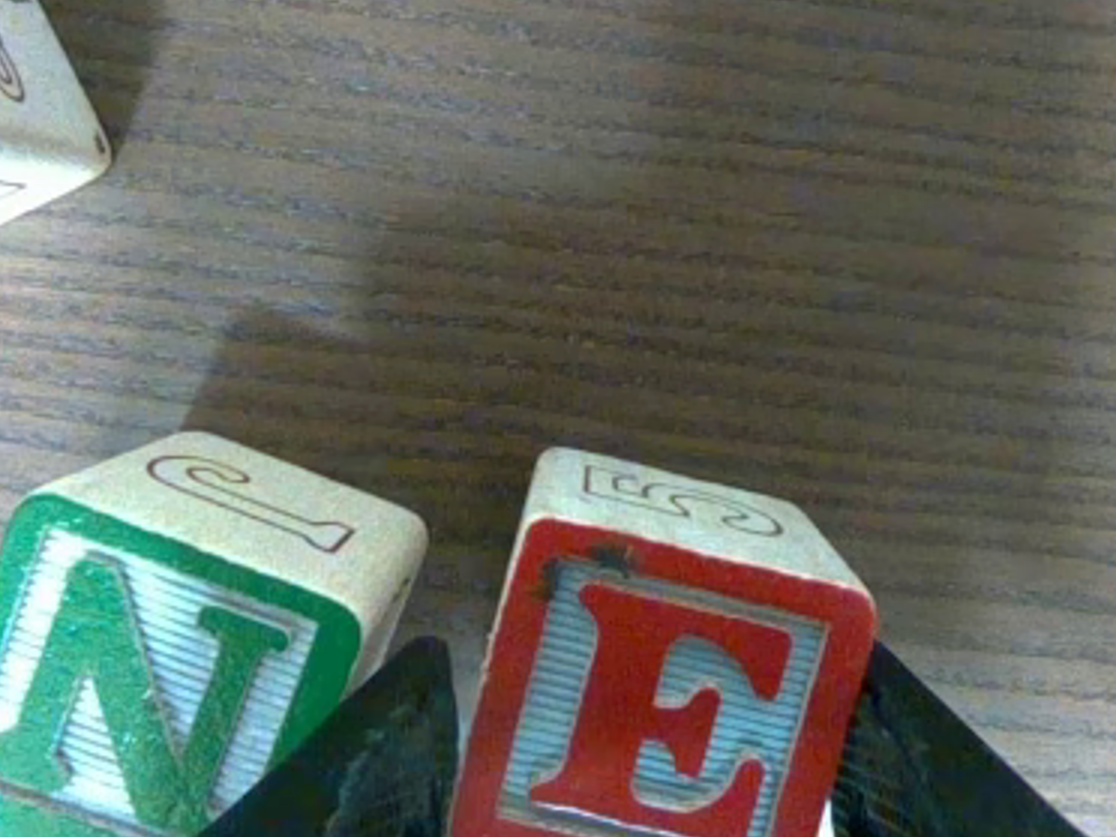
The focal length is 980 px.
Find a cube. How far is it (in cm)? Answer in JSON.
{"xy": [682, 625], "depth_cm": 7.9}
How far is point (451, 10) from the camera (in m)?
0.103
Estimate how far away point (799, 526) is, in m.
0.096
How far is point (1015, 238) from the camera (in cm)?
10.7
